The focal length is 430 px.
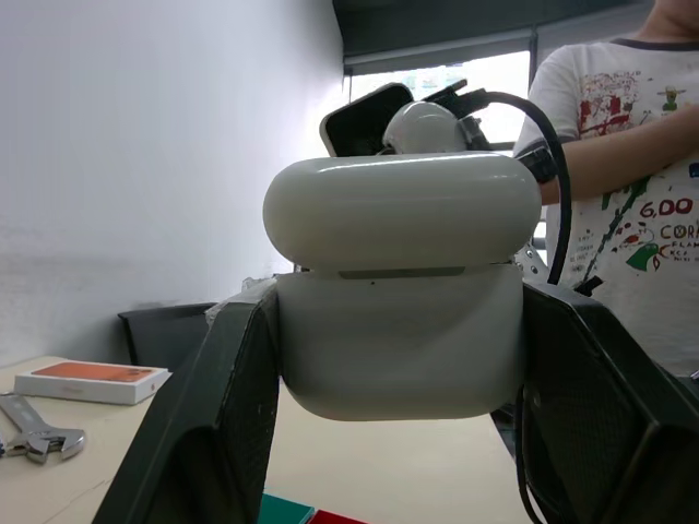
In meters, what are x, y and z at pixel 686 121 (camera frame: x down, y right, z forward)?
(-0.203, 0.479, 0.595)

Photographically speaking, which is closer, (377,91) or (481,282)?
(481,282)

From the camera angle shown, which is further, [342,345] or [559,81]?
[559,81]

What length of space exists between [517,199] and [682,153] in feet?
2.339

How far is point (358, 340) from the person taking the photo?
0.087m

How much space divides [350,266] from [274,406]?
0.106 feet

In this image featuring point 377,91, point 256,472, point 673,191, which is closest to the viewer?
point 256,472

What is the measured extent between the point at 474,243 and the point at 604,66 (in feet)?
2.667

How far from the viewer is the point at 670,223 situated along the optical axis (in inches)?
24.29

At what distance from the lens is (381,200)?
77mm

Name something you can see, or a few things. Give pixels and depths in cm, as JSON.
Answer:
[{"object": "case", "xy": [399, 329], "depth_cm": 8.6}]

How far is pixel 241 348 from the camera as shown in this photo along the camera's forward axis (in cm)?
7.0

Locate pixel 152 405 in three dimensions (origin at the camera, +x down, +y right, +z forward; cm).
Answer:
(2.0, -2.8, 6.2)

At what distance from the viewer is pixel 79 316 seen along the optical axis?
102.3 cm

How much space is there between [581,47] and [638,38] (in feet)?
0.289

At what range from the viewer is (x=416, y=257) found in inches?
3.18

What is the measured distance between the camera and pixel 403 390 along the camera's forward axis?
8.5 cm

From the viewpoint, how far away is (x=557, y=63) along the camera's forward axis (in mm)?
742
